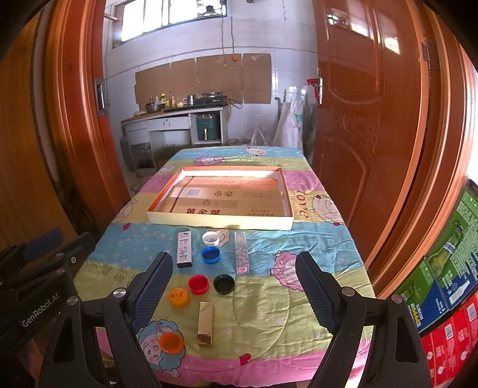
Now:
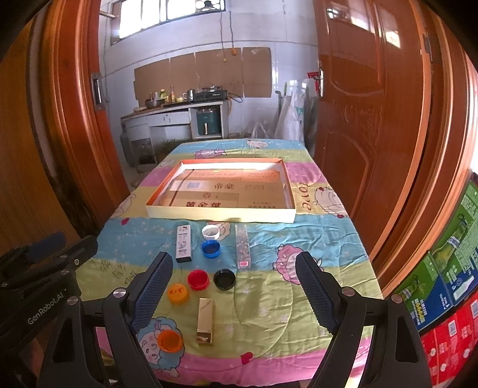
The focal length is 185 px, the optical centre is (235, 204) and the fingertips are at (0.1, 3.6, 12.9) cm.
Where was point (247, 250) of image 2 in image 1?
[246, 257]
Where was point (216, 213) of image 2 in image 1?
[216, 220]
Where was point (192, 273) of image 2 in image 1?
[193, 278]
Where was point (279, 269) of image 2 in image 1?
[277, 275]
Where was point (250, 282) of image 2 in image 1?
[248, 287]
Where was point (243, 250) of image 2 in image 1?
[241, 256]
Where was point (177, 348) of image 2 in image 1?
[178, 349]
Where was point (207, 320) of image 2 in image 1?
[207, 323]
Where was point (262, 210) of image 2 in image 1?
[260, 217]
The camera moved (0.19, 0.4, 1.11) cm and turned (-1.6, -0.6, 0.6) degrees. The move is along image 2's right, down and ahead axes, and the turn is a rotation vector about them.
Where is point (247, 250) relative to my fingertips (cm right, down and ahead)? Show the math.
Match in image 1: (246, 257)
Lens distortion: small
Without the rotation = (246, 257) rotated by (1.6, 0.6, -0.6) degrees = (248, 251)
Shift in x = 248 - 247 = 1 px, too small to triangulate
Depth: about 26.6 cm
Right of the camera: about 1.8 cm
Down from the camera: about 6.8 cm
From the fingertips = (right, down, depth) - fingertips = (1.8, 6.8, 26.6) - (0.1, 3.6, 12.9) = (1.7, 3.2, 13.7) cm
Would closing now pinch that exact spot? no
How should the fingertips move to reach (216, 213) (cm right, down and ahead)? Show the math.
Match in image 1: (216, 220)
Lens distortion: small
Without the rotation = (216, 220) rotated by (1.6, 0.6, -0.6) degrees = (218, 215)
Shift in x = 218 - 216 = 2 px, too small to triangulate
Depth: about 33.9 cm
Right of the camera = (x - centre x) * depth / focal length = (216 - 235) * 33.9 / 185 = -3.5 cm
Down from the camera = (y - centre y) * depth / focal length = (213 - 204) * 33.9 / 185 = 1.6 cm
From the fingertips = (right, down, depth) - fingertips = (-3.5, 1.6, 33.9) - (0.1, 3.6, 12.9) = (-3.6, -2.0, 21.0) cm
Would closing now pinch that exact spot? no
